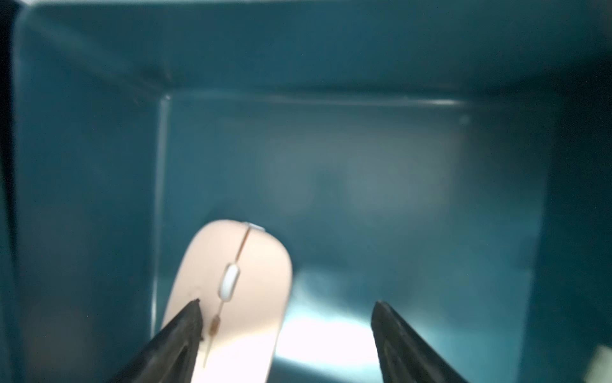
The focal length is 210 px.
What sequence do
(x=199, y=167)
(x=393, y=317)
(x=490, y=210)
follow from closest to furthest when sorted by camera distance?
(x=393, y=317), (x=490, y=210), (x=199, y=167)

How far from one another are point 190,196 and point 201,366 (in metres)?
0.080

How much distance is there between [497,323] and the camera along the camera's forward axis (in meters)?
0.100

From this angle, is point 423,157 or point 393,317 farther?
point 423,157

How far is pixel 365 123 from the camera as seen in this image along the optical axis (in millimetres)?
109

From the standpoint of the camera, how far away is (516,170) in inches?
3.81

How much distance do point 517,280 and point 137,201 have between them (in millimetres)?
192

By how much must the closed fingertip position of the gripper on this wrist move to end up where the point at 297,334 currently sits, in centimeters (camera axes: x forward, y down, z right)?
(2.5, 2.4, 0.2)

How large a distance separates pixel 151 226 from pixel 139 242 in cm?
1.0

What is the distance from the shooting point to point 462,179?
101 mm

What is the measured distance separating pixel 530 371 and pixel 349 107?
14.2cm

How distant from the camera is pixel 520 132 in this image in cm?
9.6

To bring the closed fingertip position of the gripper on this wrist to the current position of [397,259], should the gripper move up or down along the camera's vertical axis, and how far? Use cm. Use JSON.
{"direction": "up", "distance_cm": 1.9}

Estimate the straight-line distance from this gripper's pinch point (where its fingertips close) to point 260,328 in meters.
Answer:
0.017

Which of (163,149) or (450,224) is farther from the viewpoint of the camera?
(163,149)

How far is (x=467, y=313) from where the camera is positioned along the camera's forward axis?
10.3 centimetres

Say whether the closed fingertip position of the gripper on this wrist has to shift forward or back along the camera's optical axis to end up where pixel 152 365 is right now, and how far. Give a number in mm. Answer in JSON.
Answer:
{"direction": "back", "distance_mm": 32}

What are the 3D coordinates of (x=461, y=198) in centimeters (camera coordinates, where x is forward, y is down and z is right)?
(10.2, 0.3, 8.0)

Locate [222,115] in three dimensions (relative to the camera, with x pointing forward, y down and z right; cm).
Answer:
(12.3, -4.1, -4.0)

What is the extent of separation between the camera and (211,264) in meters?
0.103

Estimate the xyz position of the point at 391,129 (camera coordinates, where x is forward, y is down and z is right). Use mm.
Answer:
(107, -29, 49)

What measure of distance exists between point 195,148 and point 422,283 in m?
0.140

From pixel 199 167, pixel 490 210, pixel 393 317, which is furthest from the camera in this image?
pixel 199 167

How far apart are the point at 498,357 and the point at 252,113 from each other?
0.166m

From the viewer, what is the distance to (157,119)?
126mm

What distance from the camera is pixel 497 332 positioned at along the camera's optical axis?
0.330 ft

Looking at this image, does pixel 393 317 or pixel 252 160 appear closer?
pixel 393 317
